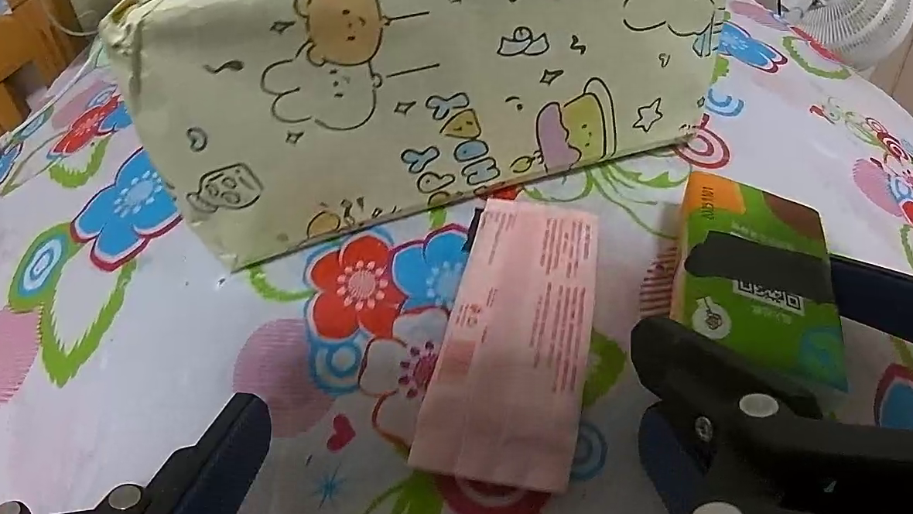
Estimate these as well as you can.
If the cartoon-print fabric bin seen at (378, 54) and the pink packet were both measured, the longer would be the cartoon-print fabric bin.
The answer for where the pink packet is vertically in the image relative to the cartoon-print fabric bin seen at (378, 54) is down.
